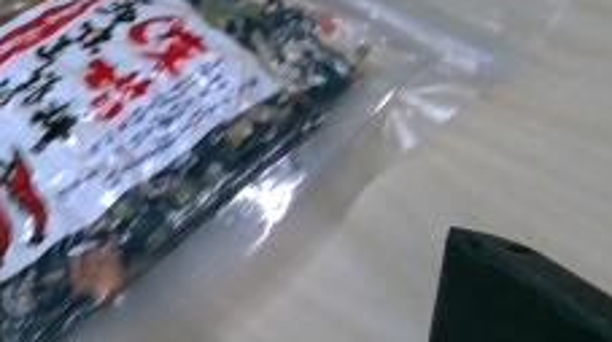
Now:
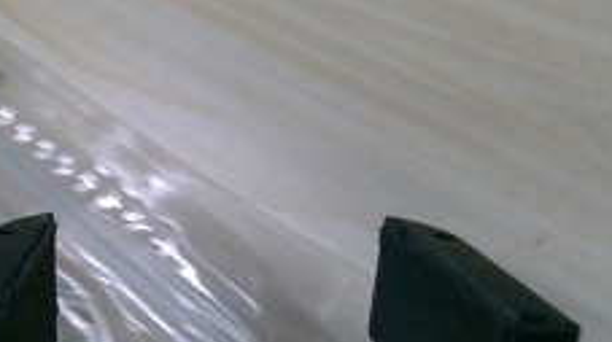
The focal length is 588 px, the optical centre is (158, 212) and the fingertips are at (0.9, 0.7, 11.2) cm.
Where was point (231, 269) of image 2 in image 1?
[477, 9]
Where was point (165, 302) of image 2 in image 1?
[427, 26]
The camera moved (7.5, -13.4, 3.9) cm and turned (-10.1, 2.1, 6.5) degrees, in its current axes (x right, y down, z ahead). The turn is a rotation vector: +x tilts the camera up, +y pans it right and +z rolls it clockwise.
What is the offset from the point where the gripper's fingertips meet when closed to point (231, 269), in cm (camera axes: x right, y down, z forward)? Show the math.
In image 1: (477, 9)
Lens distortion: small
With the camera's turn undone = (477, 9) rotated by (10.1, -2.1, -6.5) degrees = (443, -148)
Disparity in y = -148 - 269 = -417 px
Pixels from centre = -148 - 212 = -360 px
Depth = (focal length * move down - pixels from centre * move ahead) / disparity = (588 * (-13.4) - (-360) * 3.9) / (-417) = (-7879.2 - (-1404)) / (-417) = -6475.2 / (-417) = 15.5 cm
Right of the camera = (x - centre x) * depth / focal length = (231 - 158) * 15.5 / 588 = 1.9 cm
Down from the camera = (y - centre y) * depth / focal length = (269 - 212) * 15.5 / 588 = 1.5 cm
From the fingertips = (right, down, depth) - fingertips = (1.9, 1.5, 15.5) - (0.9, 0.7, 11.2) = (1.0, 0.8, 4.3) cm
Between the fingers? no
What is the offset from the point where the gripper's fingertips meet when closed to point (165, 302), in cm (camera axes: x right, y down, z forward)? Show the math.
In image 1: (427, 26)
Lens distortion: small
With the camera's turn undone = (427, 26) rotated by (10.1, -2.1, -6.5) degrees = (392, -123)
Disparity in y = -123 - 302 = -425 px
Pixels from centre = -123 - 212 = -335 px
Depth = (focal length * move down - pixels from centre * move ahead) / disparity = (588 * (-13.4) - (-335) * 3.9) / (-425) = (-7879.2 - (-1306.5)) / (-425) = -6572.7 / (-425) = 15.5 cm
Right of the camera = (x - centre x) * depth / focal length = (165 - 158) * 15.5 / 588 = 0.2 cm
Down from the camera = (y - centre y) * depth / focal length = (302 - 212) * 15.5 / 588 = 2.4 cm
From the fingertips = (right, down, depth) - fingertips = (0.2, 2.4, 15.5) - (0.9, 0.7, 11.2) = (-0.7, 1.7, 4.3) cm
Between the fingers? no
